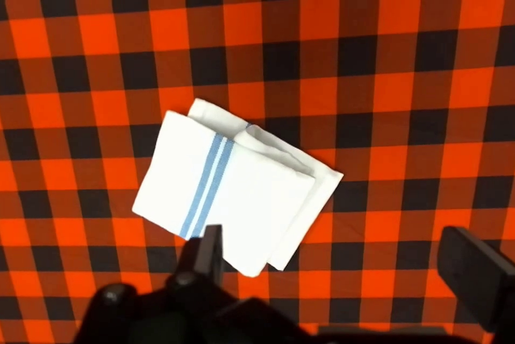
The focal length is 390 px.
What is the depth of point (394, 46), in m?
0.42
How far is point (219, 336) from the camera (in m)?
0.10
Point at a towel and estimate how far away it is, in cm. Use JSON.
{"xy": [214, 183], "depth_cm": 46.7}
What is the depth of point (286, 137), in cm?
46.3
